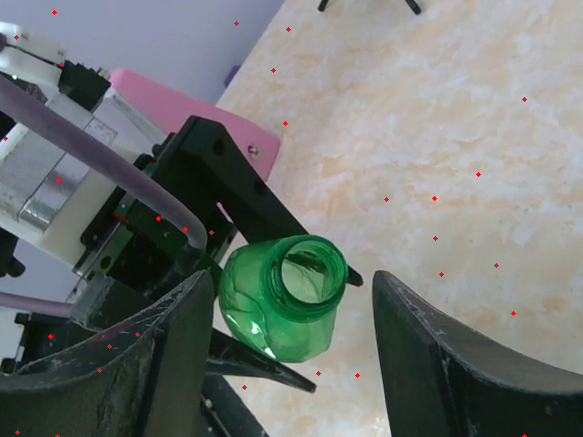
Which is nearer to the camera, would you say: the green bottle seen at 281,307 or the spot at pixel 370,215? The green bottle seen at 281,307.
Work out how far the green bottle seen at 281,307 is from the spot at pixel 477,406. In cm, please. Straight line: 11.0 centimetres.
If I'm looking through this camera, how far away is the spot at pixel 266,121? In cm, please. Somewhere near 60.8 centimetres.
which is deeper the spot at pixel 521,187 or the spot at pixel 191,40 The spot at pixel 191,40, I'd say.
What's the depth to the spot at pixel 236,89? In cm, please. About 70.6 centimetres from the camera.
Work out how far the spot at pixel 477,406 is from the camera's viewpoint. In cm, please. Depth: 6.2 centimetres.
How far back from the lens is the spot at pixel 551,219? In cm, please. It's 30.8 centimetres away.
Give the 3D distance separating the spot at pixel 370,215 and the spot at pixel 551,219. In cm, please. It's about 15.4 centimetres.
